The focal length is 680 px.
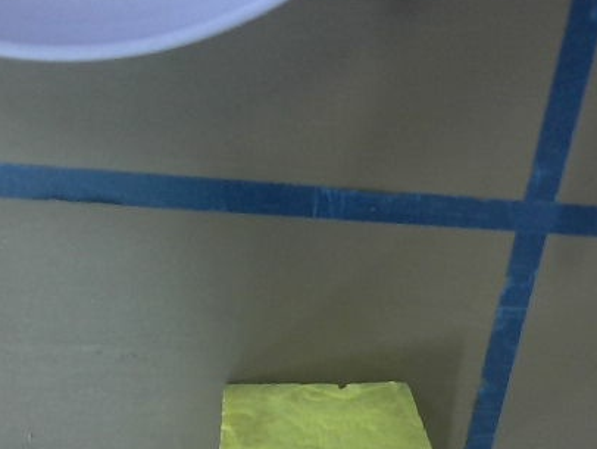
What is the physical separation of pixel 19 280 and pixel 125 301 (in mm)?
31

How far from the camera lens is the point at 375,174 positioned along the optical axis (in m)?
0.196

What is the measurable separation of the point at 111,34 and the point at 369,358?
0.406 ft

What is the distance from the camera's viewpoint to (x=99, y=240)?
0.198 m

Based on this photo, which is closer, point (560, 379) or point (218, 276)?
point (218, 276)

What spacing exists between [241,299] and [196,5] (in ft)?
0.290

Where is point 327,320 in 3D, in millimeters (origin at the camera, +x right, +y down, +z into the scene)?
(9, 30, 212)

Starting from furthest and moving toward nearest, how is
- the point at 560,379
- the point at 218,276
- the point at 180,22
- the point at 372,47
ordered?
the point at 560,379
the point at 218,276
the point at 372,47
the point at 180,22

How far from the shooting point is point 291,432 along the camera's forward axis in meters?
0.190

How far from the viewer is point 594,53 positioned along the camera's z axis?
18.7cm

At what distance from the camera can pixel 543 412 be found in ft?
0.753

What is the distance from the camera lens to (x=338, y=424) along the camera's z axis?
19.5cm

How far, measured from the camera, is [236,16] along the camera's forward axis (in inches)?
5.94

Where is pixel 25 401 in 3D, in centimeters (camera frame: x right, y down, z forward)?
(-8.7, 5.7, 21.6)

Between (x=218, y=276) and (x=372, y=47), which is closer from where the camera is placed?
(x=372, y=47)

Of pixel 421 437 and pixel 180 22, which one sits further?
pixel 421 437

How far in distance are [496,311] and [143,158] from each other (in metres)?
0.118

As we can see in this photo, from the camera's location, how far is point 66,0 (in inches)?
6.31

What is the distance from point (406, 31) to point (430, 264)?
0.224ft

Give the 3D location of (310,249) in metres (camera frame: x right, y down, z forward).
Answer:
(0.004, 0.008, 0.203)

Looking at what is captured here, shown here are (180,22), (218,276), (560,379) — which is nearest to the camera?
(180,22)

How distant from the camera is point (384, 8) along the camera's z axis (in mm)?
180

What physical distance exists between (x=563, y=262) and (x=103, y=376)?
14.9cm
